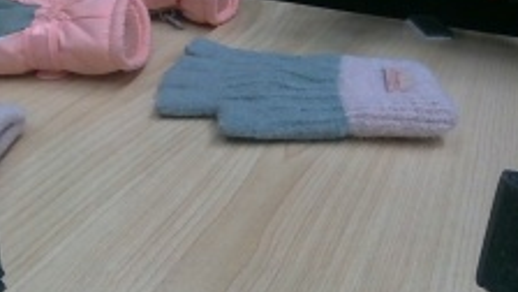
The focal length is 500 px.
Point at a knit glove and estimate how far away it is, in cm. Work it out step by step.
Location: (278, 96)
Endpoints: (162, 82), (457, 113)
Apparent size = √((457 − 162)² + (113 − 82)²) = 297 px
True size ≈ 15.9 cm
Distance from the camera = focal length × true size / apparent size = 500 × 15.9 / 297 = 26.8 cm
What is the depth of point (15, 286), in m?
0.17
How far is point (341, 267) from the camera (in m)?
0.18
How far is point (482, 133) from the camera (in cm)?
26.4
